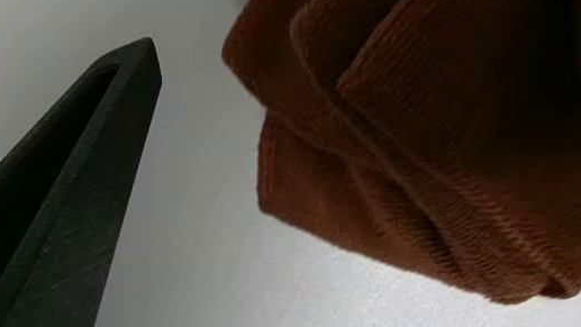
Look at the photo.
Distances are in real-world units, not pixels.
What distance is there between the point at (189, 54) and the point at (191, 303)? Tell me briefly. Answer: Best guess: 3.1 inches.
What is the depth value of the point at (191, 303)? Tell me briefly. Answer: Roughly 9.4 inches from the viewpoint.
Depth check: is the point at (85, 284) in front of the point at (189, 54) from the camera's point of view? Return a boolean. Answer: True
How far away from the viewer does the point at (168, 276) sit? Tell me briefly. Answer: 9.3 inches.
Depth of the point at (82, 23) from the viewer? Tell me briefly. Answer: About 8.4 inches from the camera.
